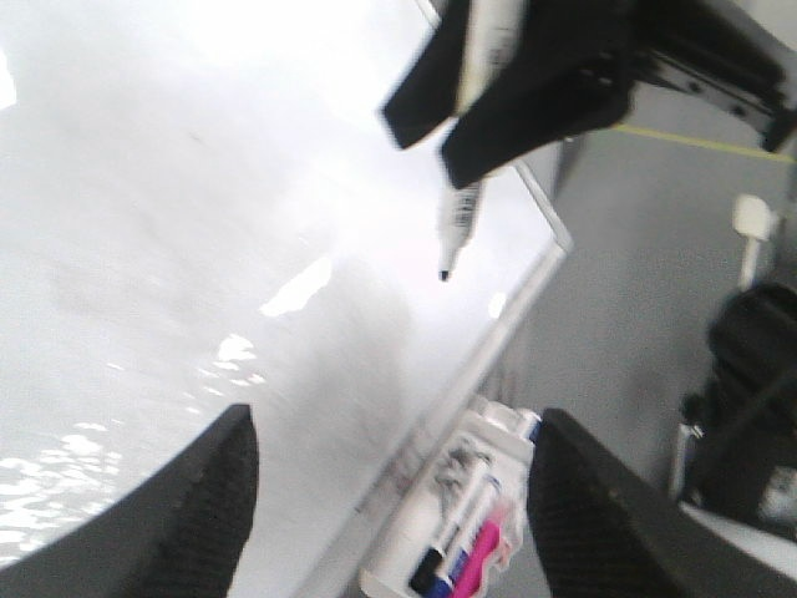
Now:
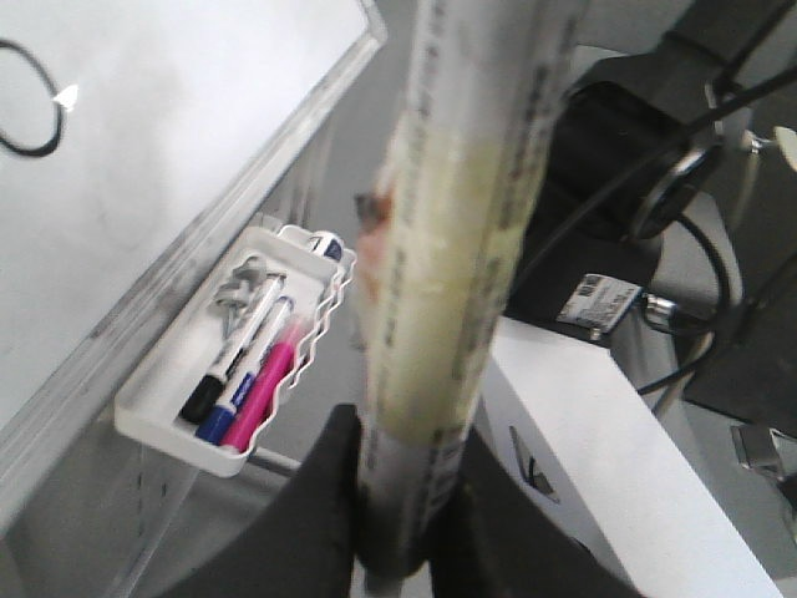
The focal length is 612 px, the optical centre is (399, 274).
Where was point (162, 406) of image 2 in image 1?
[395, 573]
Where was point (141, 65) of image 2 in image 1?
[385, 315]
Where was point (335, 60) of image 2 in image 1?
[524, 277]
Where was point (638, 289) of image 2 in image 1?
out of view
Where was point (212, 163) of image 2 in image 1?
[431, 376]
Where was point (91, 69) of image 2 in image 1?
[357, 324]
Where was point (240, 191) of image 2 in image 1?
[452, 395]
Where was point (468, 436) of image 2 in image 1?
on the gripper
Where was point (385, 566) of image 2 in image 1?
moved
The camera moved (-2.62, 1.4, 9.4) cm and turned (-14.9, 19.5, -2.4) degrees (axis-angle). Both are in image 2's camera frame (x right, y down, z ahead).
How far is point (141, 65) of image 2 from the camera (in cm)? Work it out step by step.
Match in image 1: (385, 315)
Lens distortion: small
Corrected for the turn = (385, 315) rotated by (14.9, -19.5, 2.4) degrees = (165, 144)
Shift in y = 144 - 65 = 79 px
Pixels from centre = 144 - 274 = -130 px
Depth = (focal length · move down - pixels from centre · move ahead) / shift = (612 · 1.4 - (-130) · 9.4) / 79 = (856.8 - (-1222)) / 79 = 2078.8 / 79 = 26.3 cm
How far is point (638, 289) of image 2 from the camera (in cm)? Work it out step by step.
Match in image 1: out of view, so can't triangulate
Estimated depth ≈ 43.2 cm
